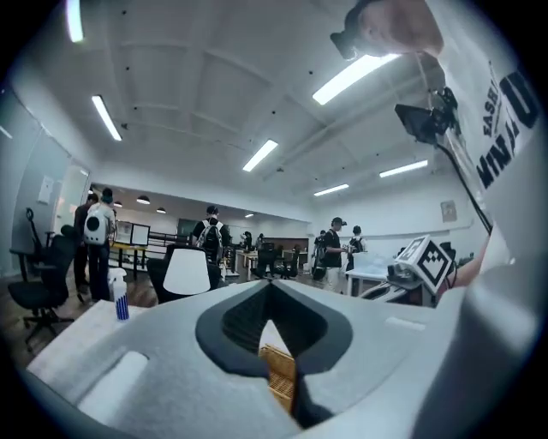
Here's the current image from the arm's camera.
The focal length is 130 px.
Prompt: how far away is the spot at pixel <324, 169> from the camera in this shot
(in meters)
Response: 3.730 m

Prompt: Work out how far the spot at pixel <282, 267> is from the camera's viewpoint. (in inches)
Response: 121.6 in

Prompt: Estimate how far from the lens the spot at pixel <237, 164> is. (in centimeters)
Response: 398.3 cm

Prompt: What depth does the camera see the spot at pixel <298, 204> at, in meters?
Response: 5.259 m

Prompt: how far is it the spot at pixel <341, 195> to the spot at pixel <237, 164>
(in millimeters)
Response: 3960 mm

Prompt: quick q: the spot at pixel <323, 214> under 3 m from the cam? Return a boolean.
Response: false

